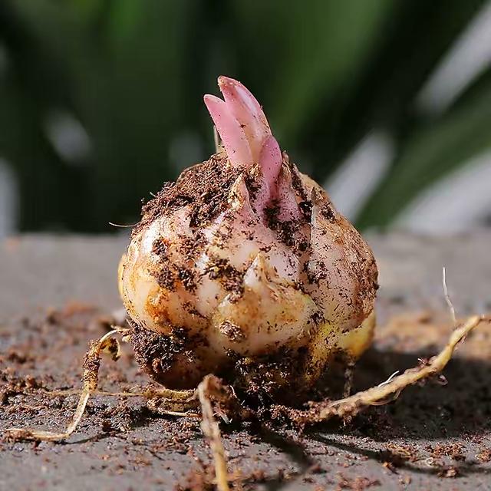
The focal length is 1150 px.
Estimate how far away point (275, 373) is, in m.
0.23
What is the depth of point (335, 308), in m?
0.24
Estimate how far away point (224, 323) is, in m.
0.23
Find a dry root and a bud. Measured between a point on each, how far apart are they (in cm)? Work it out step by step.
Dry root: pixel (386, 387), depth ≈ 22.6 cm
Bud: pixel (245, 265), depth ≈ 22.7 cm
Gap across the image ≈ 3.6 cm
Depth gap = 22.7 - 22.6 = 0.1 cm
Total distance = √(gap across the image² + depth gap²) = √(3.6² + 0.1²) = 3.6 cm
